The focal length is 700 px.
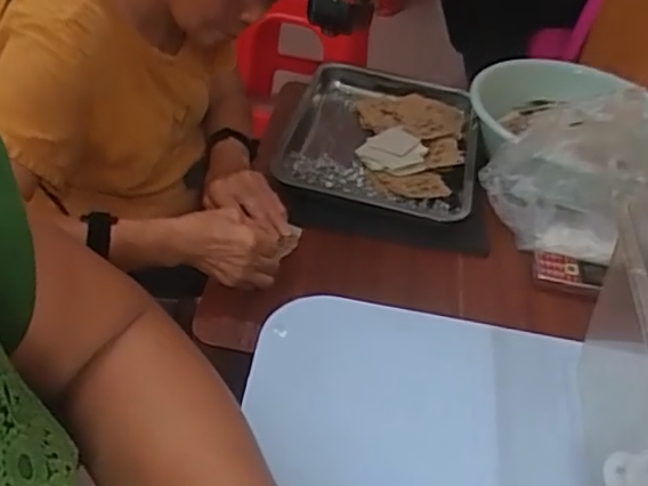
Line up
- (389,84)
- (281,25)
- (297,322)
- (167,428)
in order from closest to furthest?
(167,428), (297,322), (389,84), (281,25)

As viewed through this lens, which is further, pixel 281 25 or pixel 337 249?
pixel 281 25

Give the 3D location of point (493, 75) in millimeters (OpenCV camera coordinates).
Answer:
(262, -258, 1087)

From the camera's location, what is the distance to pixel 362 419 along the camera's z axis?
0.450m

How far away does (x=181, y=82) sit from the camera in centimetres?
86.8

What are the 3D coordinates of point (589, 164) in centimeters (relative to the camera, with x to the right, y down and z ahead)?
(32.0, -9.4, 85.3)

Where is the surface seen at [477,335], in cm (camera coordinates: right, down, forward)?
(11.0, 6.6, 50.2)

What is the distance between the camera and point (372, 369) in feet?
1.558

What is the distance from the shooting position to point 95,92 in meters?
0.736

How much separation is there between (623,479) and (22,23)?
630 mm

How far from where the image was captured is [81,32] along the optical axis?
678 mm

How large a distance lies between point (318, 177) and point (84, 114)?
1.029 feet

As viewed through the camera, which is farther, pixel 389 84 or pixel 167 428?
pixel 389 84

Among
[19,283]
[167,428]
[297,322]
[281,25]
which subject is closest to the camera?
[19,283]

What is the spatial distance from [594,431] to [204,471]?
0.901 ft

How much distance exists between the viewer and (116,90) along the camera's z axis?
766 mm

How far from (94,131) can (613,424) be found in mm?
589

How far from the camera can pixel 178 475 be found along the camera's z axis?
30.0cm

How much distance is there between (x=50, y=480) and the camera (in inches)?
9.93

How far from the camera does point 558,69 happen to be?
1062 mm

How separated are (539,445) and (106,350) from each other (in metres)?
0.274

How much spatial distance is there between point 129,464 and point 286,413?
15.2 cm

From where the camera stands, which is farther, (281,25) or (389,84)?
(281,25)
